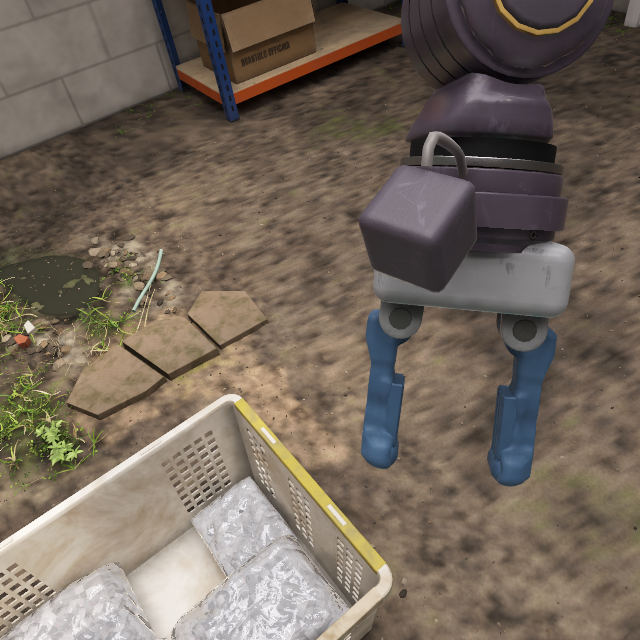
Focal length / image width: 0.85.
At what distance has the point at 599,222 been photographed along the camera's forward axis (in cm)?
141.4

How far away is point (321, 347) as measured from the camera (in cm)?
123.7

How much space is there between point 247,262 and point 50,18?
1.283 metres

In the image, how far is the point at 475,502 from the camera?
947mm

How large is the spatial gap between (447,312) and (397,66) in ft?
4.617

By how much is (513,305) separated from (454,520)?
0.818m

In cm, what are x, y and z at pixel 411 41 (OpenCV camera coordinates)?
(3.7, -11.1, 22.0)

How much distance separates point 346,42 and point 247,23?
45.7 centimetres

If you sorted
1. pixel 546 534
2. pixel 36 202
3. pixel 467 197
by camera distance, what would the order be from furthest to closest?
1. pixel 36 202
2. pixel 546 534
3. pixel 467 197

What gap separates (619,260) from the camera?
4.302ft

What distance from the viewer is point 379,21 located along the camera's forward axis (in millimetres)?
2338

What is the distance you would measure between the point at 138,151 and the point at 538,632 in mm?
1888

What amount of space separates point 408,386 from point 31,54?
72.53 inches

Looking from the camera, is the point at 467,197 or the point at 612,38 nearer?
the point at 467,197

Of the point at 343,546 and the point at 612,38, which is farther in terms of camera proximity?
the point at 612,38

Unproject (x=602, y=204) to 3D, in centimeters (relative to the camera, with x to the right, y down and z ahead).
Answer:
(75.0, -30.7, 146.4)

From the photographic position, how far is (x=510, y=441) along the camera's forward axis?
23.5cm

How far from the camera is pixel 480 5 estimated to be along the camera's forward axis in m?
0.178

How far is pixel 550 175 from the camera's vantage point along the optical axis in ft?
0.646

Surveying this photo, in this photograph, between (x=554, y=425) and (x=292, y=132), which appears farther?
(x=292, y=132)

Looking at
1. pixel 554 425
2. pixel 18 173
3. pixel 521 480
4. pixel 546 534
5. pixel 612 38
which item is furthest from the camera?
pixel 612 38

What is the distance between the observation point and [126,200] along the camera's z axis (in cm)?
178.3

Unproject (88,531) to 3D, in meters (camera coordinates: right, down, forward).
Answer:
(-0.351, 0.321, 0.837)
